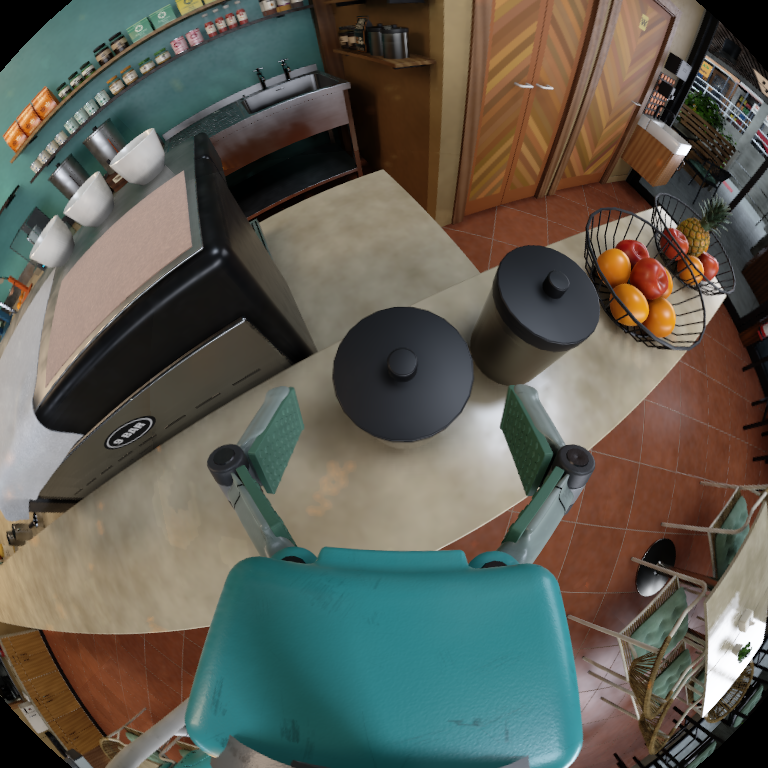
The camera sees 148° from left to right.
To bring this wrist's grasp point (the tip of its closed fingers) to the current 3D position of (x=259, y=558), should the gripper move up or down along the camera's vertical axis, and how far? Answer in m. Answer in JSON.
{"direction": "down", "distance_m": 0.027}

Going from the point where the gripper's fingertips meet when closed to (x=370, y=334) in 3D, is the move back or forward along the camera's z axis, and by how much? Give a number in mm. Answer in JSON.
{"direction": "forward", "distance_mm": 120}

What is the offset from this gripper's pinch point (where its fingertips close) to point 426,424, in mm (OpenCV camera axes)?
(26, 21, 95)

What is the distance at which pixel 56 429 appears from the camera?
227mm

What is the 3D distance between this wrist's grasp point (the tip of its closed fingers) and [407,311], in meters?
0.144

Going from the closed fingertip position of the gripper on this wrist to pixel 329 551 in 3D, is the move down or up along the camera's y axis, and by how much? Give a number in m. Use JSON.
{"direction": "down", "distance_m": 0.026}

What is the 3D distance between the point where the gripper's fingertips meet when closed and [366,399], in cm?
10.7

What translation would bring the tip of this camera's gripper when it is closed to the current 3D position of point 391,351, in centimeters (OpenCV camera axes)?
(-0.2, -3.8, 11.4)

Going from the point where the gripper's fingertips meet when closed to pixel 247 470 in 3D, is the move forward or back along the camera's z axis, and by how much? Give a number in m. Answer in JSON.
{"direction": "back", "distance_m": 0.046}

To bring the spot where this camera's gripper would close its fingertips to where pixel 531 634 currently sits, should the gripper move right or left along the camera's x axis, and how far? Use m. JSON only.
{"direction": "right", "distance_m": 0.017}

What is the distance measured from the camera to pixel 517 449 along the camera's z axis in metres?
0.112

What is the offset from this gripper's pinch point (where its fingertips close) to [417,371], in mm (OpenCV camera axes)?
(20, -21, 107)

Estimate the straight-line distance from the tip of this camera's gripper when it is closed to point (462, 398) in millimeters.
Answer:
113

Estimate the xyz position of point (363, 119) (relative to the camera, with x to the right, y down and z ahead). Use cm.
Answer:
(-15.3, -197.3, 160.2)

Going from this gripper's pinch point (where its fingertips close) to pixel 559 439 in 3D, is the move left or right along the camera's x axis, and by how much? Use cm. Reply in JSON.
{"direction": "right", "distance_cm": 5.5}

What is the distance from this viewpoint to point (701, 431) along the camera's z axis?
1237mm

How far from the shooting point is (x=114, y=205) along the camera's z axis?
27.9 cm

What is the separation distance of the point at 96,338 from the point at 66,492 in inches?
19.08

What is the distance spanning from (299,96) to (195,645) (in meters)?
3.446

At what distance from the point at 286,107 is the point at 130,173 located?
1535 millimetres
